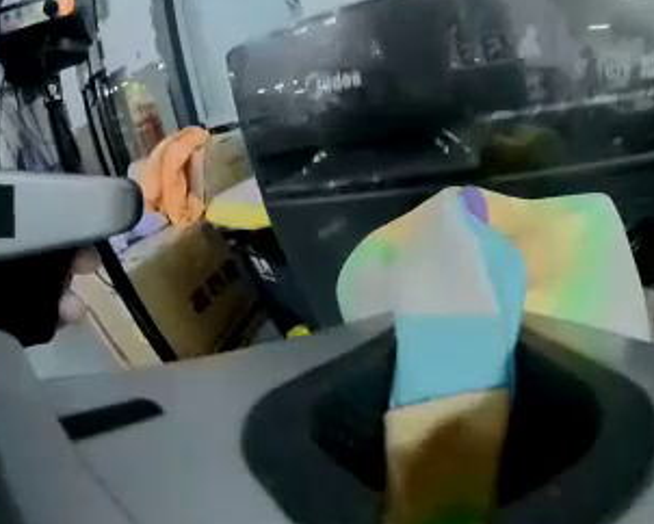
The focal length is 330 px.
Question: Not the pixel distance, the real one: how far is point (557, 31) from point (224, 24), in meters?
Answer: 1.665 meters

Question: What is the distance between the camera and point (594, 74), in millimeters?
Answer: 124 millimeters

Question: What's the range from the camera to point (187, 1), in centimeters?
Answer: 136.2 centimeters

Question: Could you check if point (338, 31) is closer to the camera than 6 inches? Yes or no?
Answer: No

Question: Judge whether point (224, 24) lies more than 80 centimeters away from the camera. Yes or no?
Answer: Yes

